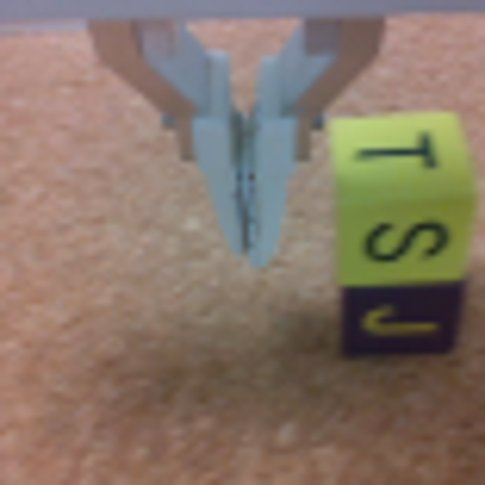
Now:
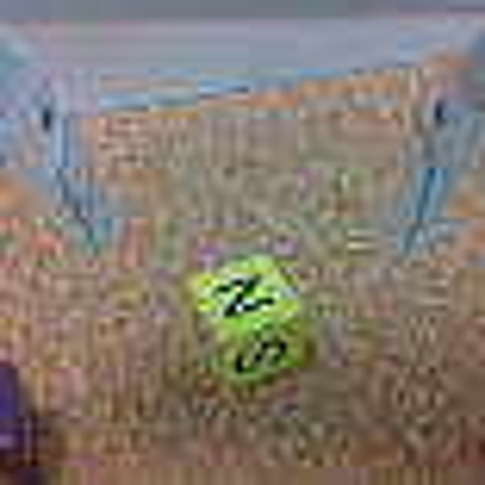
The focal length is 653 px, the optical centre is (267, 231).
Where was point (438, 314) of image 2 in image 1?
out of view
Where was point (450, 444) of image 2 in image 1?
out of view
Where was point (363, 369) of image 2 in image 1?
out of view
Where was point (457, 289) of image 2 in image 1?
out of view
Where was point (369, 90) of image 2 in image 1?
out of view
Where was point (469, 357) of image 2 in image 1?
out of view
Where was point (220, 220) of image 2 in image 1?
out of view
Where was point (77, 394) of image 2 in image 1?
[484, 265]
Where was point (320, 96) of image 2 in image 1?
out of view
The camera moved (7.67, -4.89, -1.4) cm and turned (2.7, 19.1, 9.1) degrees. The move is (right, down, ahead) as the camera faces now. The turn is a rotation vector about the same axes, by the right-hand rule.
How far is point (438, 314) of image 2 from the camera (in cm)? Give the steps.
Match in image 1: out of view, so can't triangulate
Depth ≈ 30.2 cm
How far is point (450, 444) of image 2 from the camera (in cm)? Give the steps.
Match in image 1: out of view, so can't triangulate
Depth ≈ 25.5 cm
